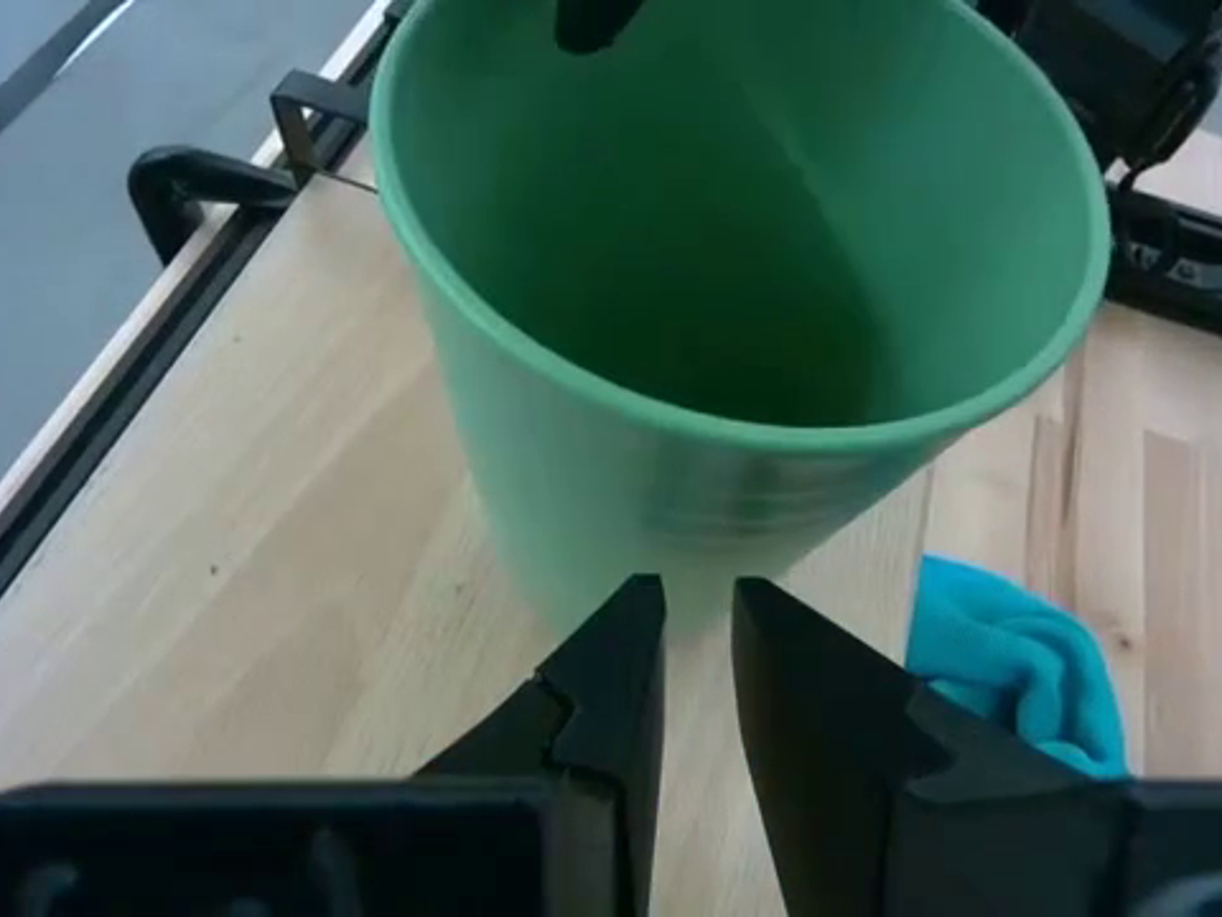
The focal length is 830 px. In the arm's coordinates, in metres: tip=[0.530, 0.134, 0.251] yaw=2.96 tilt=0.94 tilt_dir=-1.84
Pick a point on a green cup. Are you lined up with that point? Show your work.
Green cup: at (747, 306)
Where the gripper would land if lowered straight down: (702, 610)
Gap right in the image ≈ 0.014 m
Gap up in the image ≈ 0.068 m
Image right, in the arm's axes = (cos(yaw), sin(yaw)) = (cos(2.96), sin(2.96)) = (-0.984, 0.181)
Image up, in the arm's axes = (-sin(yaw), cos(yaw)) = (-0.181, -0.984)
Move = gap right × image right + gap up × image up = 0.014 × (-0.984, 0.181) + 0.068 × (-0.181, -0.984) = (-0.026, -0.064) m
Target = tip + move = (0.530, 0.134) + (-0.026, -0.064) = (0.504, 0.070) m
Distance to move = √((-0.026)² + (-0.064)²) = 0.069 m
Lined up (within 0.02 m)? 0.069 ≥ 0.02, so no
